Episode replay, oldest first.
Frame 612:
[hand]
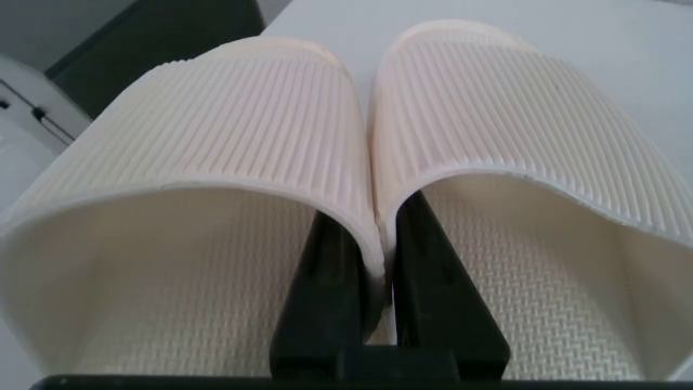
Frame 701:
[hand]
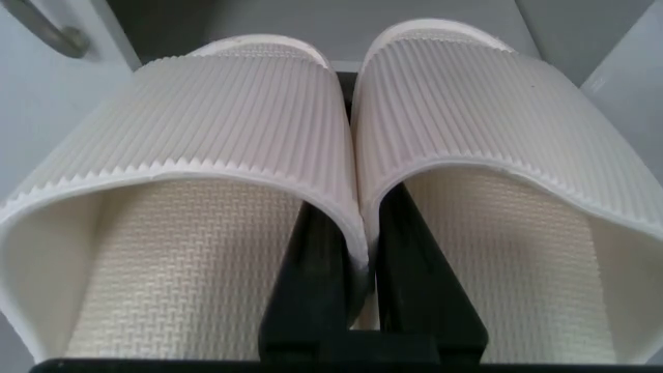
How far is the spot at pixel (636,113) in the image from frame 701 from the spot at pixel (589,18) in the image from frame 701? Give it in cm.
21.8
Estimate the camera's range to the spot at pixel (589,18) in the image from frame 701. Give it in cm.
39.6
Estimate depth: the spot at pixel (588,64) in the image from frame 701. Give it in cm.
44.5
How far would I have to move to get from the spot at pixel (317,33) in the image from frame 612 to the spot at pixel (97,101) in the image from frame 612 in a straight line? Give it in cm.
28.6
